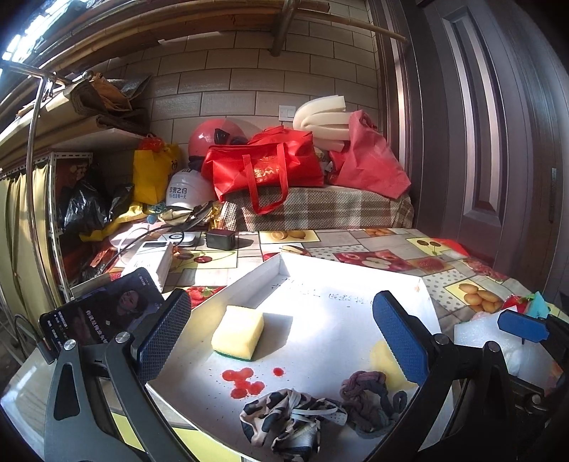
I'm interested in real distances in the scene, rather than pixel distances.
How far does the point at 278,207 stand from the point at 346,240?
27.0 cm

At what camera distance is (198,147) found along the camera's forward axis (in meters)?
0.76

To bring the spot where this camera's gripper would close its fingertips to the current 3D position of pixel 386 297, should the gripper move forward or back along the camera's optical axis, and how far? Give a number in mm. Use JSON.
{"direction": "back", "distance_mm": 36}

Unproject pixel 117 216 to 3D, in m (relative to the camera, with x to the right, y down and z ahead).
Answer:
(-0.645, -0.065, 0.684)

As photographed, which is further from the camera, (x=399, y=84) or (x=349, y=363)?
(x=399, y=84)

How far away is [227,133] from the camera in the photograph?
0.76 metres

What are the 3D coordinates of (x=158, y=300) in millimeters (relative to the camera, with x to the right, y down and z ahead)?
(-146, 80, 224)

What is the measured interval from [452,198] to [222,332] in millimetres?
1021

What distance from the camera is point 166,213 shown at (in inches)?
29.60

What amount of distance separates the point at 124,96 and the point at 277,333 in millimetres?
1027

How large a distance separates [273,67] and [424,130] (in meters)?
0.79

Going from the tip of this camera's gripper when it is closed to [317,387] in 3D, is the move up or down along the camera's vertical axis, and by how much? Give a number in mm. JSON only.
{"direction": "down", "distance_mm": 104}

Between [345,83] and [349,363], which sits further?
[345,83]

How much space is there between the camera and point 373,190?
74.0 cm

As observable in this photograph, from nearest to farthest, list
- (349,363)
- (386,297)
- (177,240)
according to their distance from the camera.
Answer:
(386,297)
(349,363)
(177,240)

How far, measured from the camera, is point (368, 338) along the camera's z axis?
0.22m

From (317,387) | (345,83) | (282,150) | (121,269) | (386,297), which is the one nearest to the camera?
(386,297)

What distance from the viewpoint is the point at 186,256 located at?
444 millimetres

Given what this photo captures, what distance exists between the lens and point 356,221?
30.27 inches

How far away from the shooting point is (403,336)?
0.237 feet

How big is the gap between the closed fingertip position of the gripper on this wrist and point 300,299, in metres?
0.19

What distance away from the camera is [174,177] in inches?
30.76

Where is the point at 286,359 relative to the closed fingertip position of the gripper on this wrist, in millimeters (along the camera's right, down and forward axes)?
(5, 92, 65)

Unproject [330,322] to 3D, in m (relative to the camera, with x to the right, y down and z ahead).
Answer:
(0.062, 0.112, 0.256)

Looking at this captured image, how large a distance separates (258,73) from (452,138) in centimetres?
98.5

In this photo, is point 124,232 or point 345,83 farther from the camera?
point 345,83

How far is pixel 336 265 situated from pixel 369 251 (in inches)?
8.80
